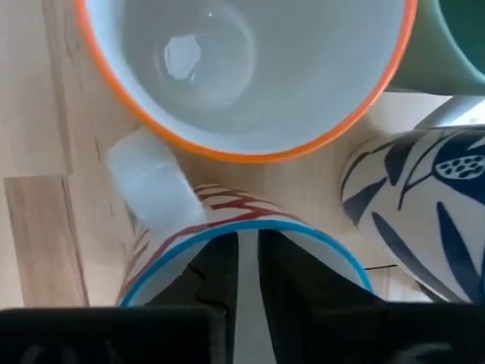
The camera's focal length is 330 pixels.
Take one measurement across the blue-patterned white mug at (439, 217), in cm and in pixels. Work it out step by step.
Physical size ≈ 7.3 cm
Opposite edges: (439, 128), (439, 293)
Apparent size = 293 - 128 = 165 px
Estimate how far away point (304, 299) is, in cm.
6.3
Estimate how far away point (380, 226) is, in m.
0.158
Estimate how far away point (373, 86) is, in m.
0.085
